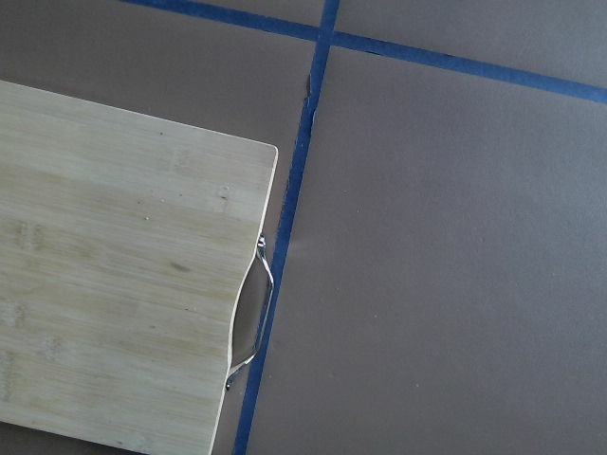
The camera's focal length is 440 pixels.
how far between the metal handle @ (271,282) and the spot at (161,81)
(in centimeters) roughly 16.6 centimeters
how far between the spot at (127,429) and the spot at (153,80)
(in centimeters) roughly 25.5 centimeters
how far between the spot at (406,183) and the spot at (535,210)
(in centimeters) roughly 9.9 centimeters
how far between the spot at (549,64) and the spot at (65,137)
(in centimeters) roughly 35.0 centimeters
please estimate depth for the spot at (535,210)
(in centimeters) roughly 32.6 centimeters
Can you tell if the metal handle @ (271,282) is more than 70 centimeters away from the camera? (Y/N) N
